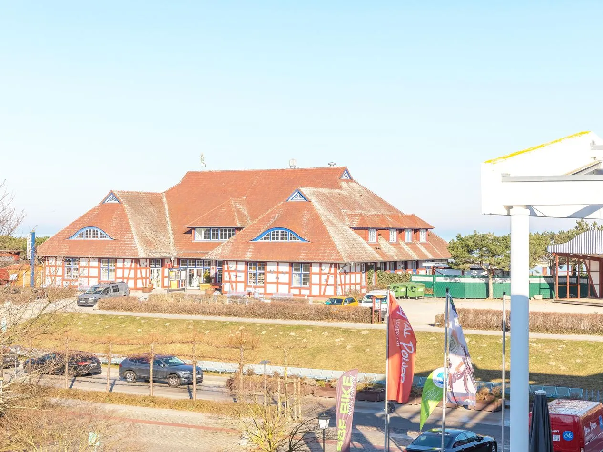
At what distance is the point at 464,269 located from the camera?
5198cm

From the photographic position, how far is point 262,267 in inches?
1974

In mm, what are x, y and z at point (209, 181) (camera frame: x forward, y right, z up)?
(65012, -8286, 4014)

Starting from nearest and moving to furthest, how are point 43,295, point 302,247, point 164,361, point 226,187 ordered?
1. point 43,295
2. point 164,361
3. point 302,247
4. point 226,187

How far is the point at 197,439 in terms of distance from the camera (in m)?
21.5

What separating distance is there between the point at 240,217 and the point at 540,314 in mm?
27591

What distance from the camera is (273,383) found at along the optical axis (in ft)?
87.9

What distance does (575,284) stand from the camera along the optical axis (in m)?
50.5

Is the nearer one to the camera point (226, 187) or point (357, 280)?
point (357, 280)

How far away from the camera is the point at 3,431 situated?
1949 centimetres

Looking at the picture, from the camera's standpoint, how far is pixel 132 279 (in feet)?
176

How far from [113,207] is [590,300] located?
36249 millimetres

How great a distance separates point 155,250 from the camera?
179 feet

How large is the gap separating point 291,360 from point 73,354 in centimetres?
948

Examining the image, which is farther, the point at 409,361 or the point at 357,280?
the point at 357,280

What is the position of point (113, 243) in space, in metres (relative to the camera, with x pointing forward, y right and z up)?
(54.16, -14.10, -1.34)

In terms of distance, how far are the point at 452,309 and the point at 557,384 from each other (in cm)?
1416

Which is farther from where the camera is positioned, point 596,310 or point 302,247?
point 302,247

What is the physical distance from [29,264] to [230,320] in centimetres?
1835

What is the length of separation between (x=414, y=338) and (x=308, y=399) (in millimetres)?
11692

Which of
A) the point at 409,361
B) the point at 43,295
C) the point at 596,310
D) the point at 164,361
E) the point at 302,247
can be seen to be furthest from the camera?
the point at 302,247

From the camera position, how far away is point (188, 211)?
6109 centimetres

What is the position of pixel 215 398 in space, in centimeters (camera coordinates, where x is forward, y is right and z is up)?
(2721, -325, -652)
